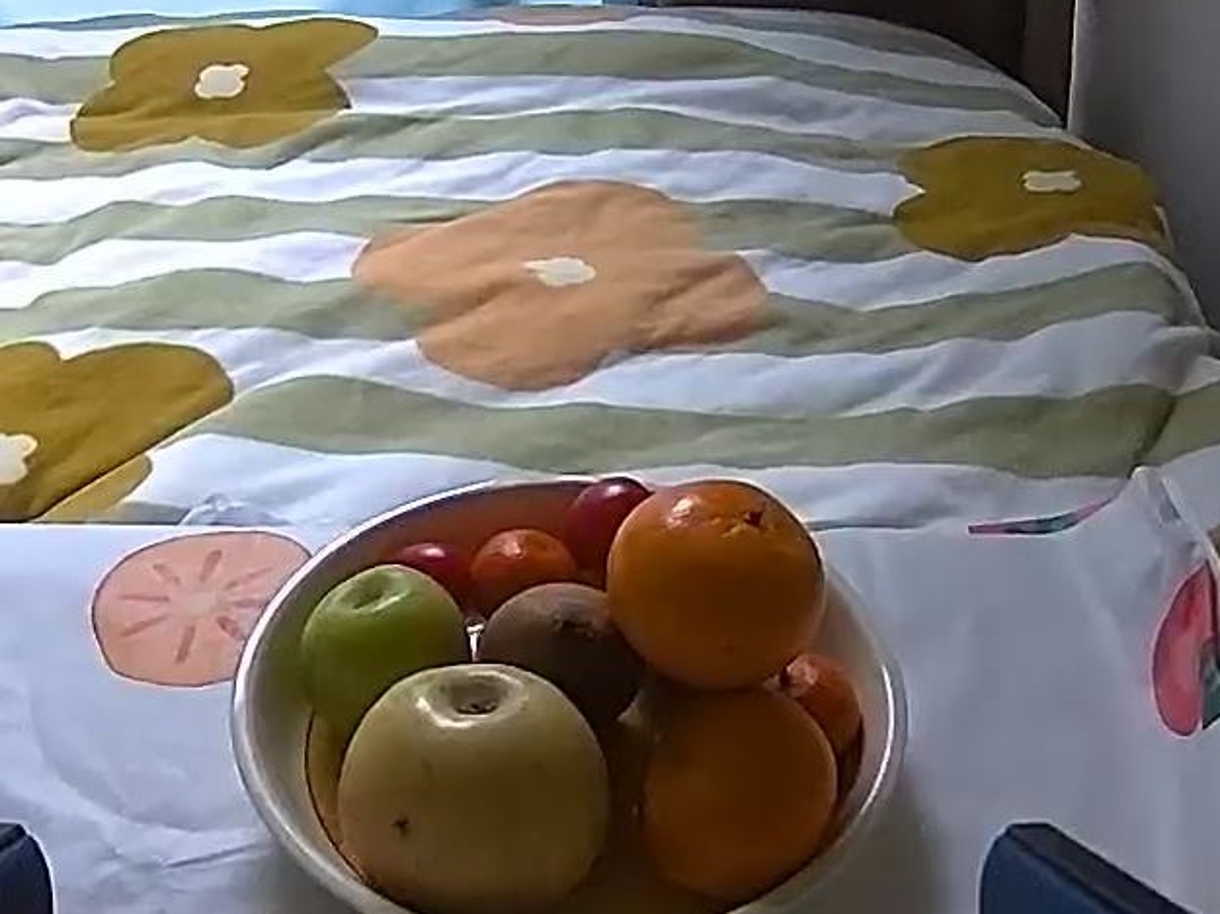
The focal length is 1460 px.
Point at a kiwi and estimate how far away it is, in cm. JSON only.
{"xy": [559, 643], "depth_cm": 40.1}
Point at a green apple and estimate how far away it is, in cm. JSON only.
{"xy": [383, 637], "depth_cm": 42.2}
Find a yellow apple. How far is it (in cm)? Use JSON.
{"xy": [471, 793], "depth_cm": 36.4}
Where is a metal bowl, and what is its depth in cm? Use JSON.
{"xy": [291, 799], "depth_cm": 40.6}
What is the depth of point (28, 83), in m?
1.335
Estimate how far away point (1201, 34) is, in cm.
120.2
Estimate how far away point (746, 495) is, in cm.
39.7
